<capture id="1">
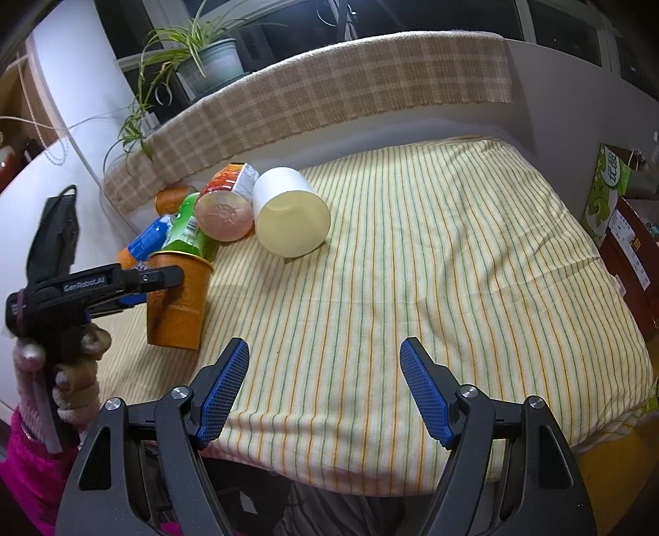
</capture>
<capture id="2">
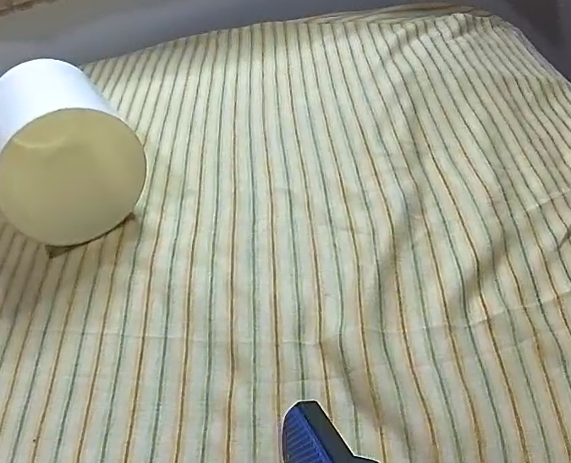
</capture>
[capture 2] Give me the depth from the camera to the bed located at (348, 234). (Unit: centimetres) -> Maybe 23.3 centimeters.
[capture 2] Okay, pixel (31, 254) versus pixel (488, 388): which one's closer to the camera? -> The nearer one is pixel (488, 388).
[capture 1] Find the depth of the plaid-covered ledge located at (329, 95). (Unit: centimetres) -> About 32.1 centimeters from the camera.
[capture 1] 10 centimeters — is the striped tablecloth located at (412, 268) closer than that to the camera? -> no
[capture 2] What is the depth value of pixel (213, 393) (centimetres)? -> About 18.4 centimeters.
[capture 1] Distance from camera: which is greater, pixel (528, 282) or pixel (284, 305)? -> Pixel (284, 305) is further.
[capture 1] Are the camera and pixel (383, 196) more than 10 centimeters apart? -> yes
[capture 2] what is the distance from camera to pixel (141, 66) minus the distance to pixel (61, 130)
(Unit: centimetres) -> By about 16.9 centimeters.
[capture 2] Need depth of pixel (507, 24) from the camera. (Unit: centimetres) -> 38.5 centimeters, roughly.
